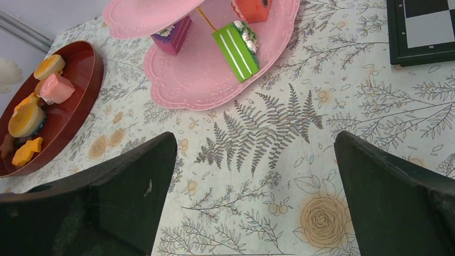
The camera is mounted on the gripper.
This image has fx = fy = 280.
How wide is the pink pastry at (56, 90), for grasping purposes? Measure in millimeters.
54
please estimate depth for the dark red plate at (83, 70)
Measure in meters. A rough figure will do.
0.58
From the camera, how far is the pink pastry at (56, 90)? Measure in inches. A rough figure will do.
21
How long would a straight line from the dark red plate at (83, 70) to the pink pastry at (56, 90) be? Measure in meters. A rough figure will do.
0.07
